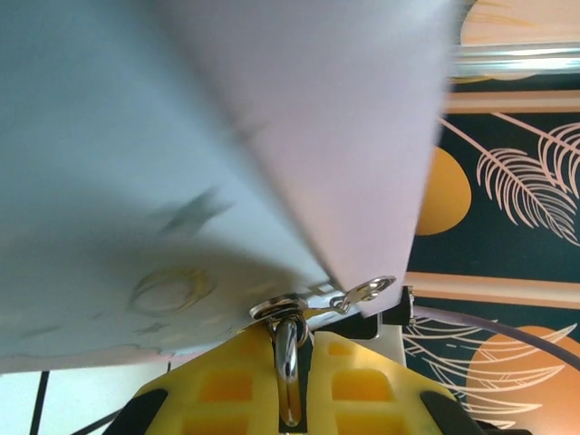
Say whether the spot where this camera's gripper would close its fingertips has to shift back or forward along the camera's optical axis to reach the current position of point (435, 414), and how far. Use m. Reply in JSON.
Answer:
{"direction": "back", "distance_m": 0.037}

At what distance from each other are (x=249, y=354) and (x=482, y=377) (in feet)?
2.152

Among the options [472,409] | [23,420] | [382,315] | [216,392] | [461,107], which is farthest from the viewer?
[461,107]

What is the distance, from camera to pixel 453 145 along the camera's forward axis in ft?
2.211

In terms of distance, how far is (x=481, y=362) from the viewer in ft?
1.959

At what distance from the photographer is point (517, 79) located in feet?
2.204

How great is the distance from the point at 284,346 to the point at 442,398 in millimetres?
30

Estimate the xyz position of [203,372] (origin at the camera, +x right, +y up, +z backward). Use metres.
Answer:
(-0.017, -0.030, -0.070)

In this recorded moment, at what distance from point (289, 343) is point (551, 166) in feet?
2.430

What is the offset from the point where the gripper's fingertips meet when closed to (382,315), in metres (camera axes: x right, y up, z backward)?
(0.052, -0.021, -0.110)

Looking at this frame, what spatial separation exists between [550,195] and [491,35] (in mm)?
304

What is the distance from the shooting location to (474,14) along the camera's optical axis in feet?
1.948

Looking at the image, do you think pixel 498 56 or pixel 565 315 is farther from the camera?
pixel 498 56

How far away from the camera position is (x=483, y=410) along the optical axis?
58.3cm

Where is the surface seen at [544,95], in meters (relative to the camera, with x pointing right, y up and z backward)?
(0.474, 0.230, -0.657)

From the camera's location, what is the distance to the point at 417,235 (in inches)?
25.79

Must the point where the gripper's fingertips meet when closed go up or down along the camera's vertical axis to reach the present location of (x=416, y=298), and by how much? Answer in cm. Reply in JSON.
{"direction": "down", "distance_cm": 10.6}

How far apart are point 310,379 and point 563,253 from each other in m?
0.711

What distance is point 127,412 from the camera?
0.058 meters

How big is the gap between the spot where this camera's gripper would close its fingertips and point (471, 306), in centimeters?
62.2

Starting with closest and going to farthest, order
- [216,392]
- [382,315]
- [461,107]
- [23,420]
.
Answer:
[216,392] → [23,420] → [382,315] → [461,107]

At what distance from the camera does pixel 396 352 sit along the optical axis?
205 mm

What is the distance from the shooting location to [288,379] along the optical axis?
0.069 metres

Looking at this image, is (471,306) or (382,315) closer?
(382,315)

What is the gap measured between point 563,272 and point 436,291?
20.9cm

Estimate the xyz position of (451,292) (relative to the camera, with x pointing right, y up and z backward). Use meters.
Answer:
(0.287, -0.128, -0.626)

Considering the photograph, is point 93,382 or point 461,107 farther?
point 461,107
